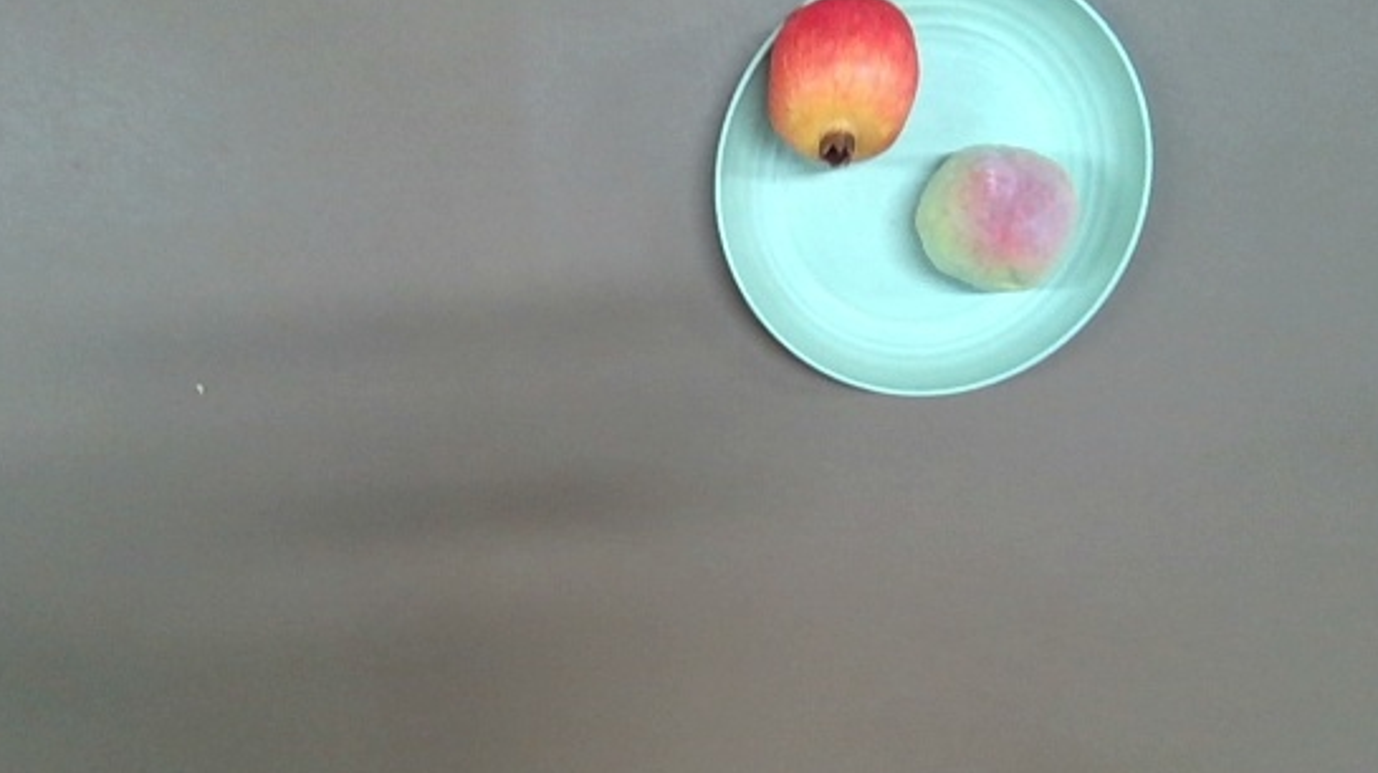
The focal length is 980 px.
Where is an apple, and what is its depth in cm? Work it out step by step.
Position in the image: (843, 77)
Edges: (769, 79), (919, 79)
Size in pixels = 919 - 769 = 150 px
Actual size ≈ 7.0 cm
Depth = focal length · actual size / size in pixels = 980 · 7.0 / 150 = 45.7 cm
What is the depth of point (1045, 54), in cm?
49.5
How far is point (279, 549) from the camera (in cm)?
61.0
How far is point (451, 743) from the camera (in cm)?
64.1
